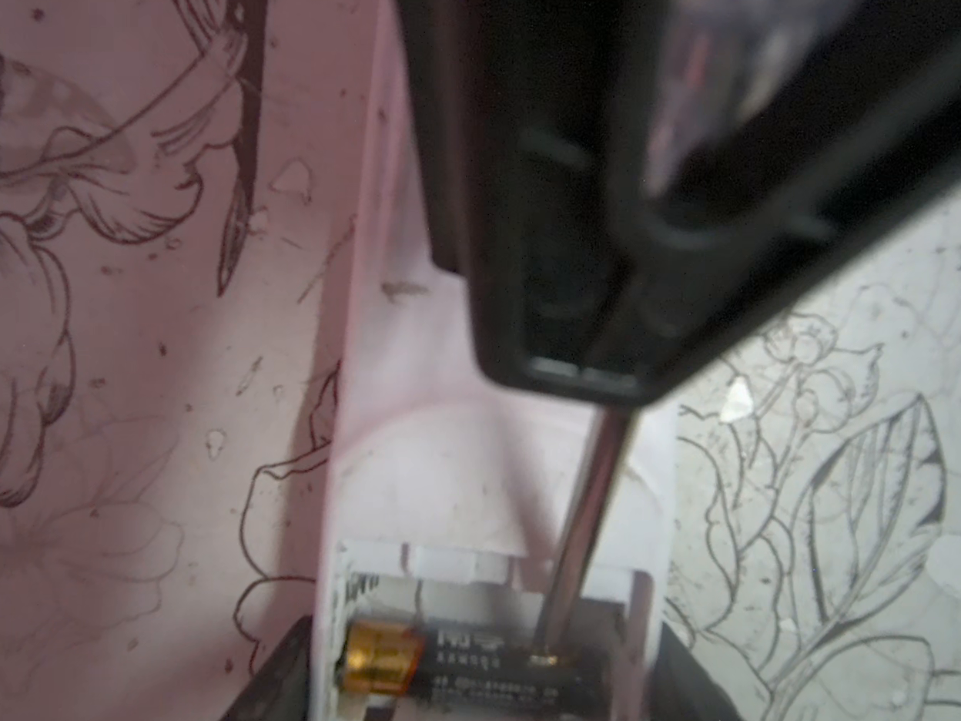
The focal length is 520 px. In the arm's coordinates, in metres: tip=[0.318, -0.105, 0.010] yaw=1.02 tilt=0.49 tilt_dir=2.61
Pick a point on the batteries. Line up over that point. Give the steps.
Batteries: at (466, 668)
Spot straight below the gripper: (474, 655)
Offset right in the image ≈ -0.001 m
Offset up in the image ≈ 0.001 m
Image right, in the arm's axes = (cos(yaw), sin(yaw)) = (cos(1.02), sin(1.02)) = (0.523, 0.852)
Image up, in the arm's axes = (-sin(yaw), cos(yaw)) = (-0.852, 0.523)
Move = offset right × image right + offset up × image up = -0.001 × (0.523, 0.852) + 0.001 × (-0.852, 0.523) = (-0.001, 0.000) m
Goal = tip + move = (0.318, -0.105) + (-0.001, 0.000) = (0.317, -0.105) m
Length of the move = √((-0.001)² + 0.000²) = 0.001 m
Lined up already (within 0.02 m)? 0.001 < 0.02, so yes
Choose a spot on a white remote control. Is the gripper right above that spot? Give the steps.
White remote control: at (487, 465)
Spot straight below the gripper: (474, 655)
Offset right in the image ≈ 0.002 m
Offset up in the image ≈ 0.034 m
Image right, in the arm's axes = (cos(yaw), sin(yaw)) = (cos(1.02), sin(1.02)) = (0.523, 0.852)
Image up, in the arm's axes = (-sin(yaw), cos(yaw)) = (-0.852, 0.523)
Move = offset right × image right + offset up × image up = 0.002 × (0.523, 0.852) + 0.034 × (-0.852, 0.523) = (-0.028, 0.019) m
Goal = tip + move = (0.318, -0.105) + (-0.028, 0.019) = (0.290, -0.086) m
Length of the move = √((-0.028)² + 0.019²) = 0.034 m
Lined up (within 0.02 m)? 0.034 ≥ 0.02, so no
